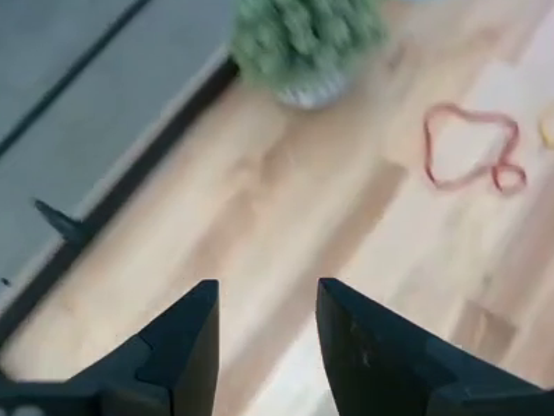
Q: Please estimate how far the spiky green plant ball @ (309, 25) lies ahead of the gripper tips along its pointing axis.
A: 0.31 m
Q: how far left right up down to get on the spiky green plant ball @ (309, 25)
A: right by 0.05 m; up by 0.08 m
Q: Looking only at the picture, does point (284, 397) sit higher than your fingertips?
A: no
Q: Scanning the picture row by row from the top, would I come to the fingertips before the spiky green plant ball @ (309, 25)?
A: no
